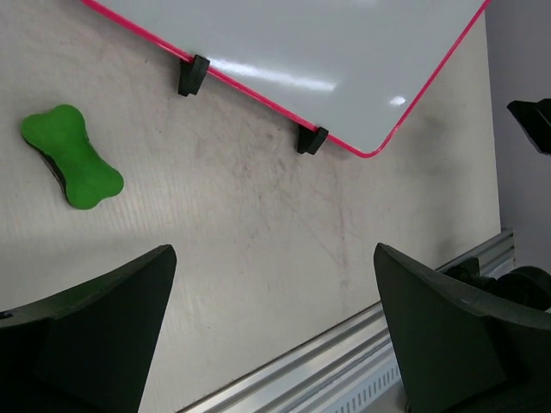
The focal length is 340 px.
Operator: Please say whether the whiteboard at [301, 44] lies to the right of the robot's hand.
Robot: Yep.
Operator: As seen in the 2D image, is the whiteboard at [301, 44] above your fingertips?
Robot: Yep.
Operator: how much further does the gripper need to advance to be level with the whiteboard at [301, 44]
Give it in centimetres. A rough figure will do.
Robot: 23 cm or so.
